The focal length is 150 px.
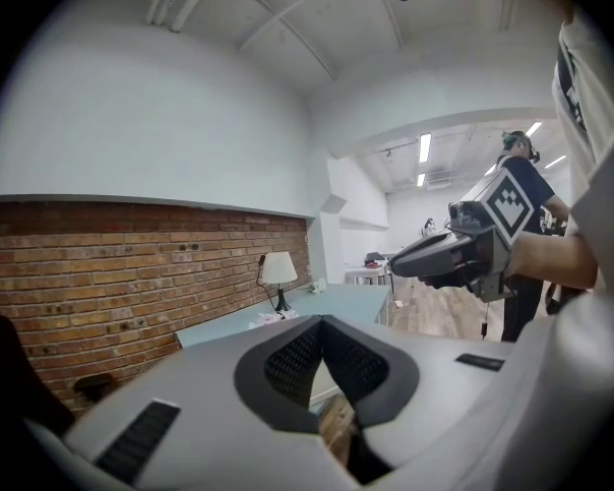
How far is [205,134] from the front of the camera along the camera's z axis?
66.7 cm

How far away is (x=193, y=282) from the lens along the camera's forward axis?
2.397 ft

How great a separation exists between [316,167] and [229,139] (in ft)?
2.854

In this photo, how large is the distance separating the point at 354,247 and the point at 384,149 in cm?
214.7

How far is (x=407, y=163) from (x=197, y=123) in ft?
14.607

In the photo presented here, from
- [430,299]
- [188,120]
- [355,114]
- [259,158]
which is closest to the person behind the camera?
[188,120]

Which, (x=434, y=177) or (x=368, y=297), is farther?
(x=434, y=177)

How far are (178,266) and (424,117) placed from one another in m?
2.014

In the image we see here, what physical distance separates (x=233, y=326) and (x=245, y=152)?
3.469 feet

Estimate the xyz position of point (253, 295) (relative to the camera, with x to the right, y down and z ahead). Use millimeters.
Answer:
(-380, 355, 1037)

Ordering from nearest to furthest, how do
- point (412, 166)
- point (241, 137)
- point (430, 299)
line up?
point (241, 137) → point (430, 299) → point (412, 166)

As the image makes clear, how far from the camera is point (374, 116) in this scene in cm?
108.4

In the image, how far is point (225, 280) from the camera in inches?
34.86

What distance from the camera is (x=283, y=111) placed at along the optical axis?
1193 mm

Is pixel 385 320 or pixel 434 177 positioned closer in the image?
pixel 385 320

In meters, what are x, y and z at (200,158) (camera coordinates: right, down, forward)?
(-0.572, -0.464, 0.661)

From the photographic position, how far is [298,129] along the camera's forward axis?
1367 millimetres

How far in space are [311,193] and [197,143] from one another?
1.050 metres

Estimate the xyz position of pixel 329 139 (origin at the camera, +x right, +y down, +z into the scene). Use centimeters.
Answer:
(23.2, -110.0, 138.9)

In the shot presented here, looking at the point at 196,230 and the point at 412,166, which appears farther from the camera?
the point at 412,166

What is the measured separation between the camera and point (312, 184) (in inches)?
57.29

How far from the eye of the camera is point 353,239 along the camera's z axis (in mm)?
2646

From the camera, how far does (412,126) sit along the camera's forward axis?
0.948 meters
